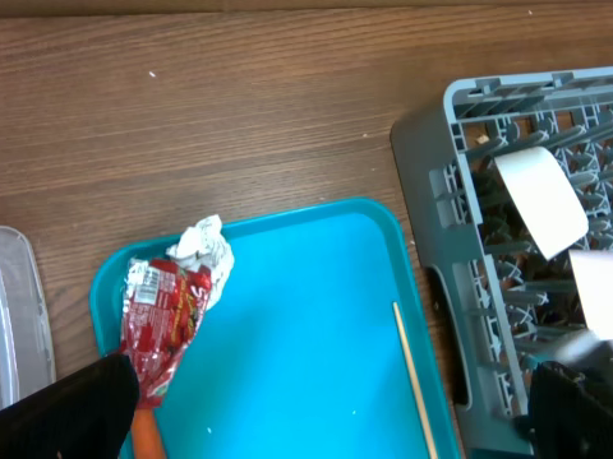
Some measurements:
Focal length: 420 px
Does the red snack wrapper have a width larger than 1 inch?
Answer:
yes
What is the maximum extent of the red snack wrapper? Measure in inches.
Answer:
4.9 inches
